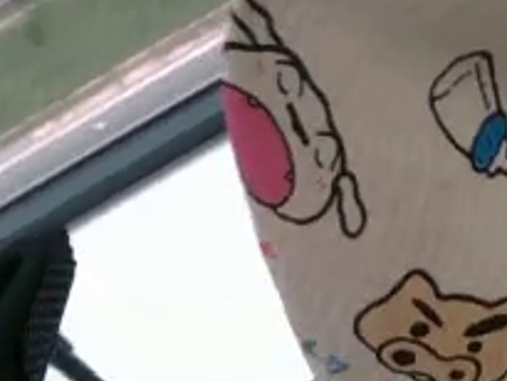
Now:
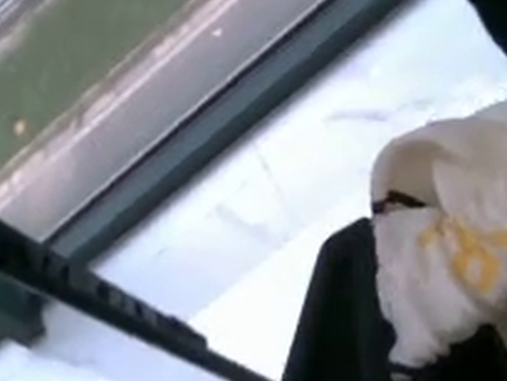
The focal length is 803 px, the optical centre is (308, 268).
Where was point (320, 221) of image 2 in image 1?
[179, 301]
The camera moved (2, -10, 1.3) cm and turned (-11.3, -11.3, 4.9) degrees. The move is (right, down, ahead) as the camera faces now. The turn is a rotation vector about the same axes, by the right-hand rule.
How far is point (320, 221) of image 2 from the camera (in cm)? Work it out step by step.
Match in image 1: (179, 301)
Lens distortion: small
Corrected for the turn = (179, 301) rotated by (11.3, 11.3, -4.9) degrees = (335, 146)
Parallax in y = 146 - 221 = -75 px
Pixels from centre = 146 - 268 = -122 px
Depth = (focal length * move down - pixels from centre * move ahead) / parallax = (803 * (-10) - (-122) * 1.3) / (-75) = (-8030 - (-158.6)) / (-75) = -7871.4 / (-75) = 105.0 cm
